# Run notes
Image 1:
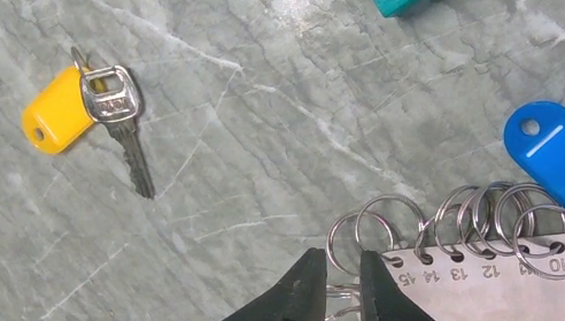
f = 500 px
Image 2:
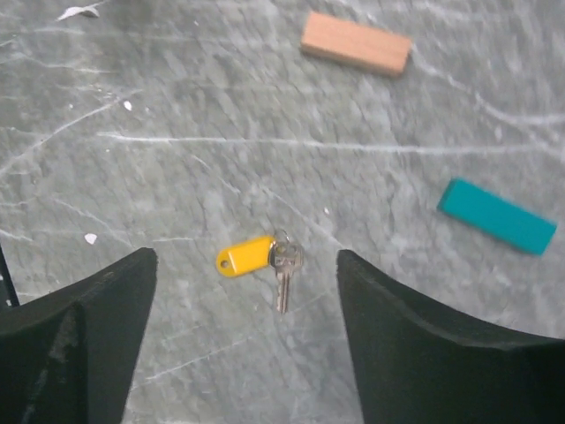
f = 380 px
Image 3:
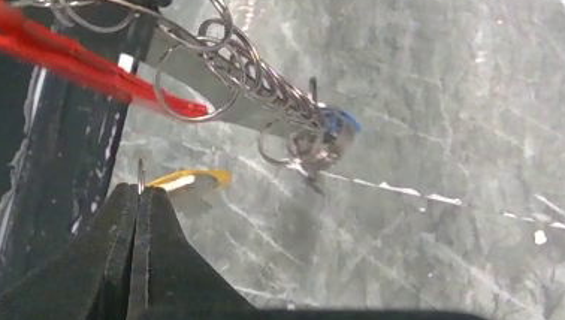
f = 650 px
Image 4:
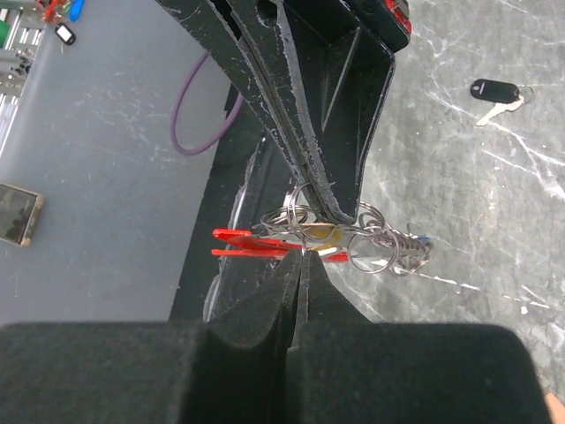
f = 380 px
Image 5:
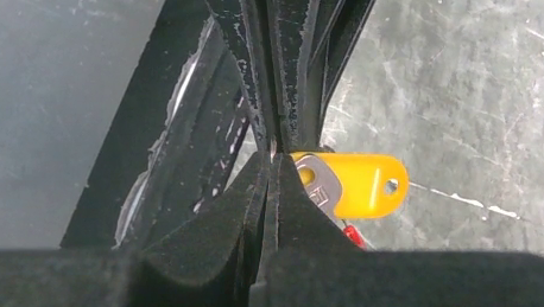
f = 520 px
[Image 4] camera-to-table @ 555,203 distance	13.8 inches
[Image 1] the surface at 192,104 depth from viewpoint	7.7 inches
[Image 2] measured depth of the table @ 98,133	11.3 inches
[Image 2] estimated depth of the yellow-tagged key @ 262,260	11.2 inches
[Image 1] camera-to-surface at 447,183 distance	6.2 inches
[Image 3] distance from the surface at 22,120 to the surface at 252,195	6.7 inches
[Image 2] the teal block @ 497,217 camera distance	10.8 inches
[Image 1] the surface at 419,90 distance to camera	6.0 inches
